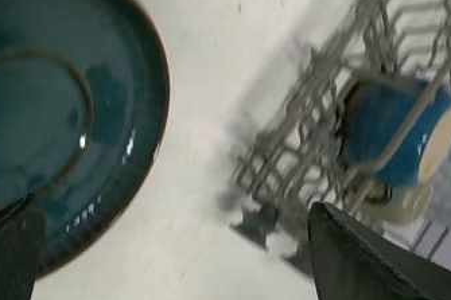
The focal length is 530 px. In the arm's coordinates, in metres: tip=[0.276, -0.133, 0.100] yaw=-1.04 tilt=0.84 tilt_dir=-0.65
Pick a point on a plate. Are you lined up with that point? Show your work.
Plate: pixel (11, 82)
Where the gripper would land if lowered straight down: (17, 102)
Error right in the image ≈ -0.001 m
Error up in the image ≈ 0.009 m
Image right, in the arm's axes = (cos(yaw), sin(yaw)) = (cos(-1.04), sin(-1.04)) = (0.506, -0.862)
Image up, in the arm's axes = (-sin(yaw), cos(yaw)) = (0.862, 0.506)
Move = error right × image right + error up × image up = -0.001 × (0.506, -0.862) + 0.009 × (0.862, 0.506) = (0.007, 0.005) m
New position = tip + move = (0.276, -0.133) + (0.007, 0.005) = (0.283, -0.128) m
Length of the move = √(0.007² + 0.005²) = 0.009 m
Lined up (within 0.02 m)? 0.009 < 0.02, so yes
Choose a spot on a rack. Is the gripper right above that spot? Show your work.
Rack: pixel (411, 22)
Where the gripper would land if lowered straight down: (17, 102)
Error right in the image ≈ 0.344 m
Error up in the image ≈ -0.057 m, ignoring height (the point only appears above the landing spot because of the viewpoint)
Image right, in the arm's axes = (cos(yaw), sin(yaw)) = (cos(-1.04), sin(-1.04)) = (0.506, -0.862)
Image up, in the arm's axes = (-sin(yaw), cos(yaw)) = (0.862, 0.506)
Move = error right × image right + error up × image up = 0.344 × (0.506, -0.862) + (-0.057) × (0.862, 0.506) = (0.125, -0.325) m
New position = tip + move = (0.276, -0.133) + (0.125, -0.325) = (0.401, -0.458) m
Length of the move = √(0.125² + (-0.325)²) = 0.348 m
Lined up (within 0.02 m)? 0.348 ≥ 0.02, so no
